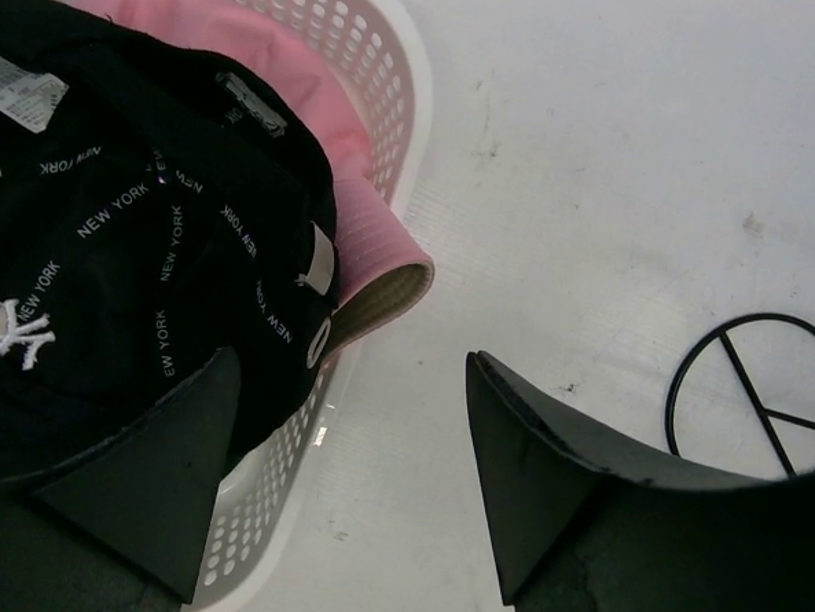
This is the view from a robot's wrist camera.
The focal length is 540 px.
Relative to my fingers, the white basket @ (x=334, y=2) is on my left.
Straight-line range from the fingertips to the pink hat @ (x=385, y=268): 2.5 inches.
The fingertips would come level with the white basket @ (x=334, y=2) after a forward move of 7.6 inches.
